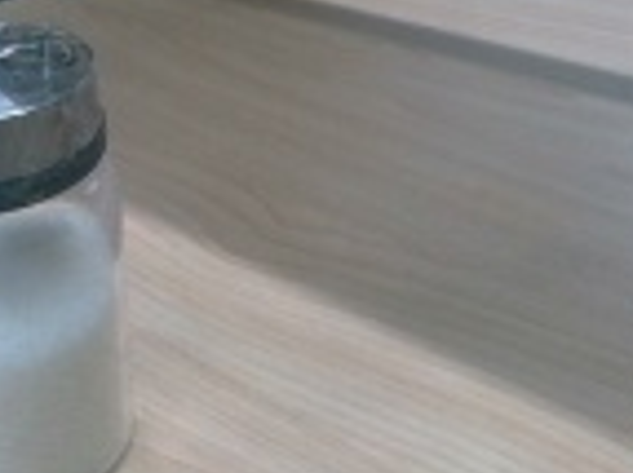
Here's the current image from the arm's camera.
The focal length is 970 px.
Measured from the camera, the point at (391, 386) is 0.304 meters away.
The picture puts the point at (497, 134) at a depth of 0.453 meters.
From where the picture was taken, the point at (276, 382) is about 0.301 meters away.
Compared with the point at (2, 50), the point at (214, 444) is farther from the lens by 0.063 meters.
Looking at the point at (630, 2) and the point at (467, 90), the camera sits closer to the point at (467, 90).
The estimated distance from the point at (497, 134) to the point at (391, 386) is 0.184 meters.
